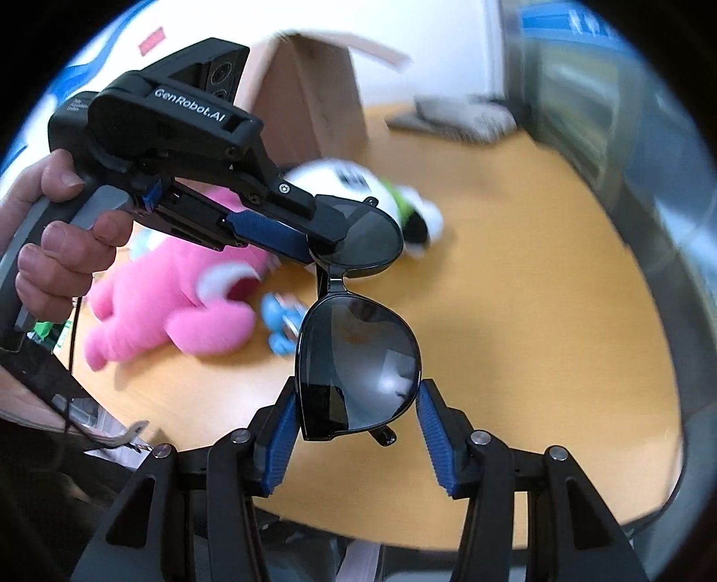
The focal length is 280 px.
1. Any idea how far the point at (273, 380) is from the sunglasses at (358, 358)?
Around 19.2 centimetres
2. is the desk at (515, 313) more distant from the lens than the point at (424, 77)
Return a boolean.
False
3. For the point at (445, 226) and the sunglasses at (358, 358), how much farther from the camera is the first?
Around 24.5 centimetres
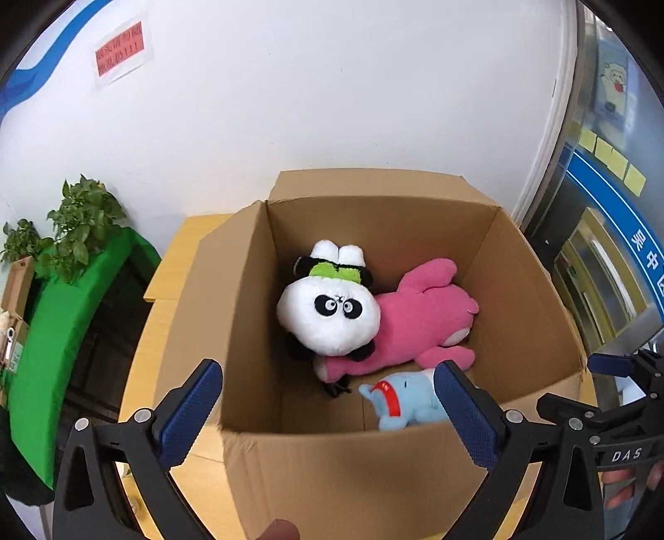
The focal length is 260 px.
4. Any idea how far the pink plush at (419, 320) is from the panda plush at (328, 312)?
Around 19.6 centimetres
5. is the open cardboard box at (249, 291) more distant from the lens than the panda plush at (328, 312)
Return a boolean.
False
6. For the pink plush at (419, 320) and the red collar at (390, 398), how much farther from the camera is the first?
Around 10.7 centimetres
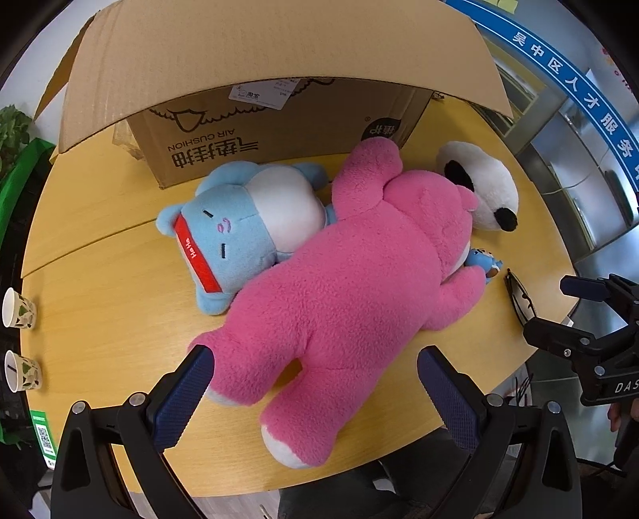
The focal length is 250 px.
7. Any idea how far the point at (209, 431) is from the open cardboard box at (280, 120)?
Around 39.4 centimetres
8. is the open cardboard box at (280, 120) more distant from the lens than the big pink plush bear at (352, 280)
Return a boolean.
True
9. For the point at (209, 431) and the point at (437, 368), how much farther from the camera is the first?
Around 13.2 centimetres
